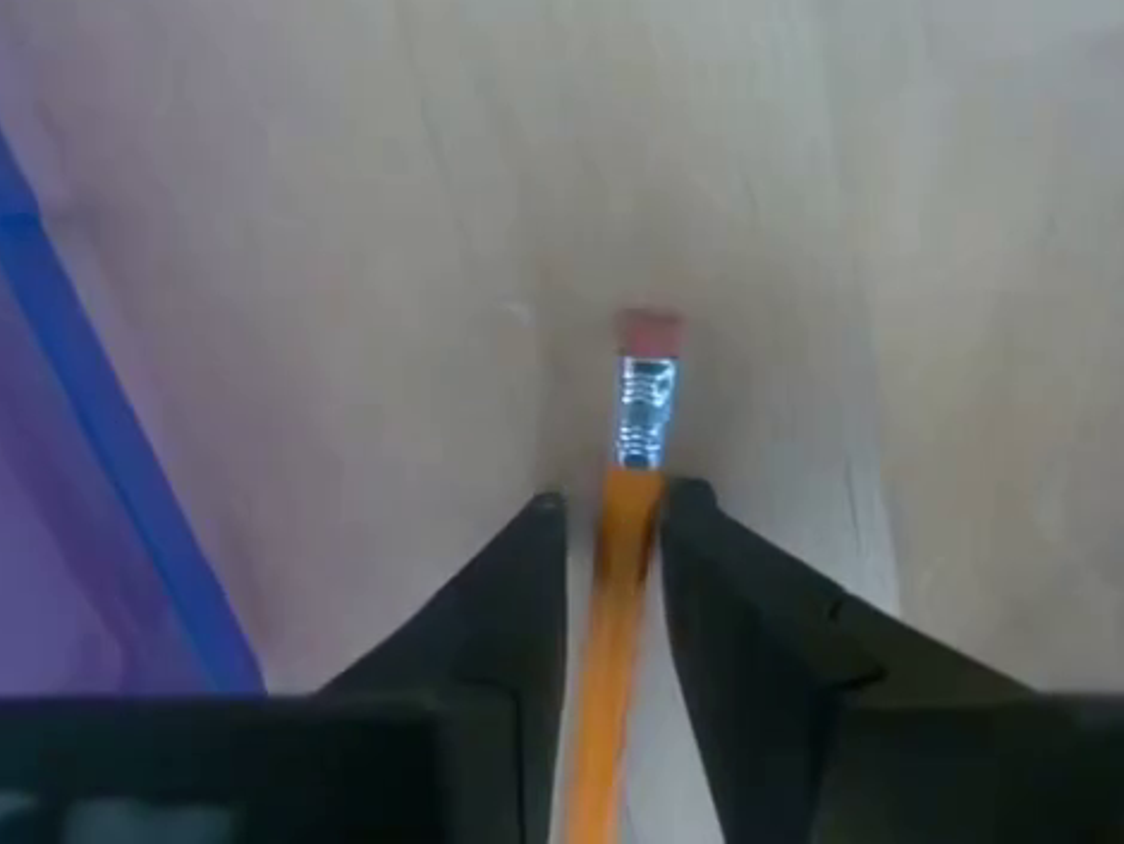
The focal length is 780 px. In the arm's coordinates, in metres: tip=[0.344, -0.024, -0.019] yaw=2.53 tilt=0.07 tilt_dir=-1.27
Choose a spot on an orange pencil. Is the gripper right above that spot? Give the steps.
Orange pencil: pixel (613, 608)
Where the gripper would land: (609, 545)
Gap right in the picture ≈ 0.000 m
Gap up in the picture ≈ -0.004 m
Picture right, in the arm's axes = (cos(yaw), sin(yaw)) = (cos(2.53), sin(2.53)) = (-0.819, 0.574)
Picture up, in the arm's axes = (-sin(yaw), cos(yaw)) = (-0.574, -0.819)
Move = gap right × picture right + gap up × picture up = 0.000 × (-0.819, 0.574) + (-0.004) × (-0.574, -0.819) = (0.002, 0.003) m
New position = tip + move = (0.344, -0.024) + (0.002, 0.003) = (0.346, -0.021) m
Distance to move = √(0.002² + 0.003²) = 0.004 m
Lined up (within 0.02 m)? 0.004 < 0.02, so yes
